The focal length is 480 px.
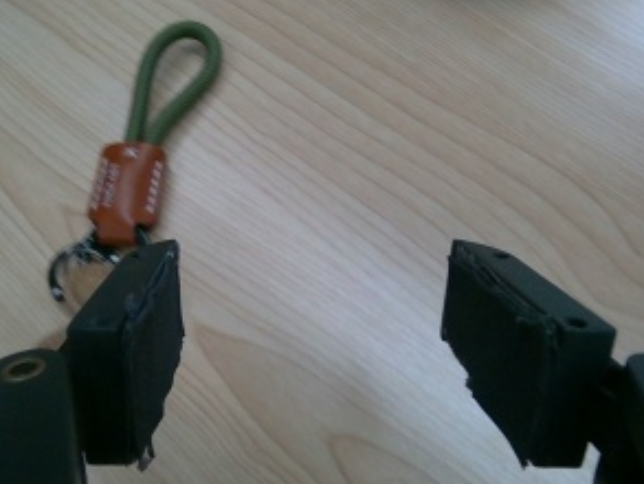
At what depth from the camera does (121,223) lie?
16.4 centimetres

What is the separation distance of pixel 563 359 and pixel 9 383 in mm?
75

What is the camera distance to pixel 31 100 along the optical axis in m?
0.196

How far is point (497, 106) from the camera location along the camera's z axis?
8.02 inches

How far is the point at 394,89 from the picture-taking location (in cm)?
20.5

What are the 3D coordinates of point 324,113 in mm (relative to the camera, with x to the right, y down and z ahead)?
(0, -53, 199)

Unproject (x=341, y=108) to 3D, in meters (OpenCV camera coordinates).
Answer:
(0.008, -0.055, 0.200)

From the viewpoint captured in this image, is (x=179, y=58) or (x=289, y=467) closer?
(x=289, y=467)

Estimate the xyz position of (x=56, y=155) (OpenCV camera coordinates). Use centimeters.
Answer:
(-10.9, -3.6, 18.6)

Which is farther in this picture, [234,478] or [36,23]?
[36,23]

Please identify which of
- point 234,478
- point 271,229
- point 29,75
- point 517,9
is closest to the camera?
point 234,478

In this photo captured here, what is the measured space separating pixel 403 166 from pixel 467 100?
0.139 feet

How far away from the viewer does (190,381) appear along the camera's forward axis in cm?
15.6

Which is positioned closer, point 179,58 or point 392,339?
point 392,339

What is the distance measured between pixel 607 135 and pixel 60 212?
217mm

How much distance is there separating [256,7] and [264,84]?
4.5cm

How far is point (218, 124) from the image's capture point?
0.638 feet

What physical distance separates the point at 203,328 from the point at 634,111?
19.1 cm

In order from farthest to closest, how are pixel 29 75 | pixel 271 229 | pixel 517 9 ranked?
pixel 517 9 → pixel 29 75 → pixel 271 229

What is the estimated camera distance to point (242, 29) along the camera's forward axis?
214mm

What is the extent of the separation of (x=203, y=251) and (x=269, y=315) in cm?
3.4

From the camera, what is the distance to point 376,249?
177 mm

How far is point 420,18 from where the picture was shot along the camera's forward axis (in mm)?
220
